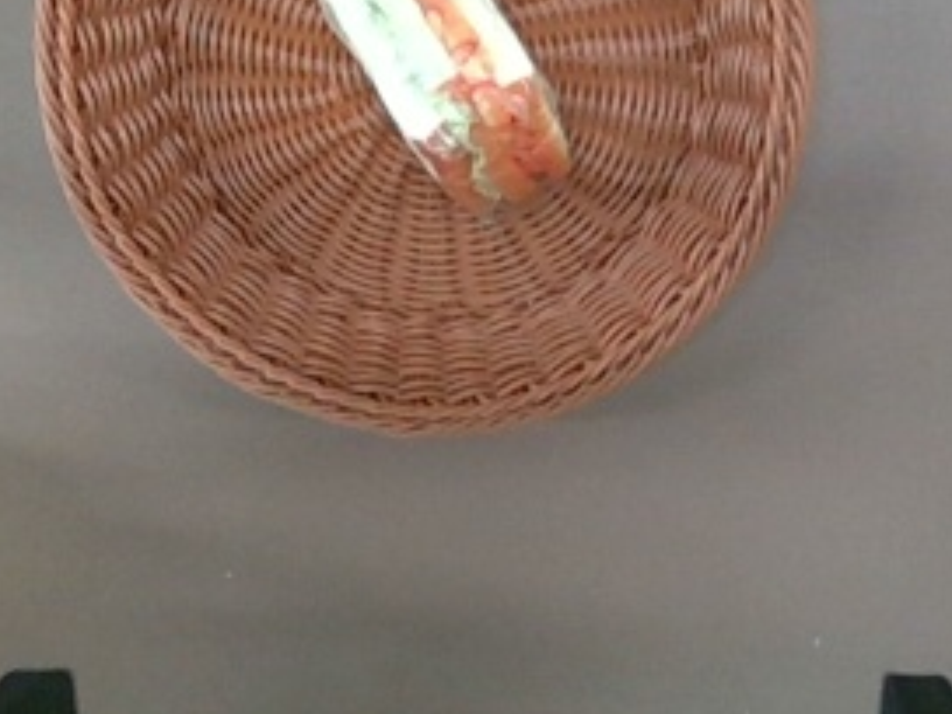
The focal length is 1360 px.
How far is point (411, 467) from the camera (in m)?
0.613
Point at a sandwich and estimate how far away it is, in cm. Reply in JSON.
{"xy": [425, 22], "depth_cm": 46.2}
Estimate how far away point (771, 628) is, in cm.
63.3
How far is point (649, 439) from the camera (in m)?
0.610
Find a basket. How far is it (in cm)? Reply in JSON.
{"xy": [180, 246], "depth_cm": 55.1}
